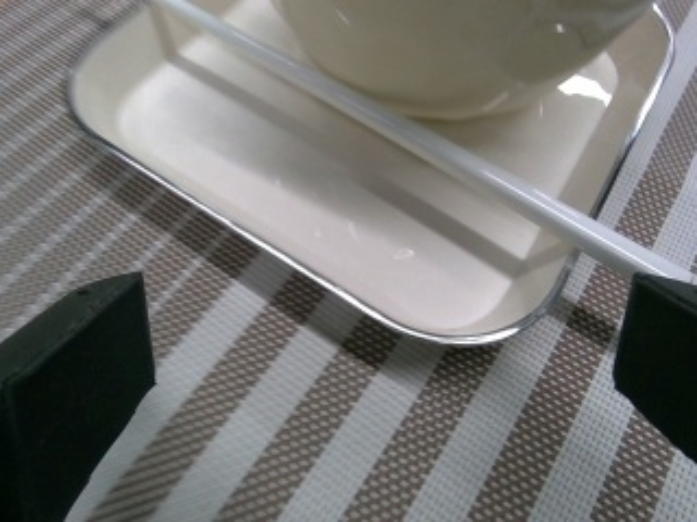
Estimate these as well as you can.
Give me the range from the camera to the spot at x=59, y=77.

162 millimeters

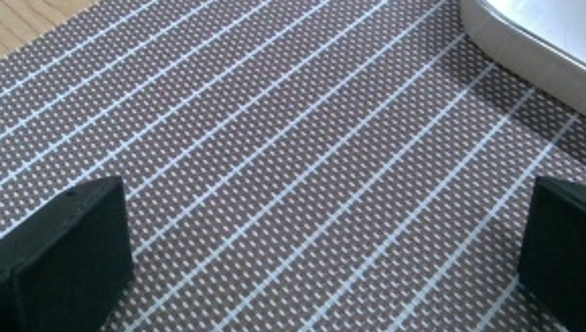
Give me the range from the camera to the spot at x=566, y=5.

135 millimeters

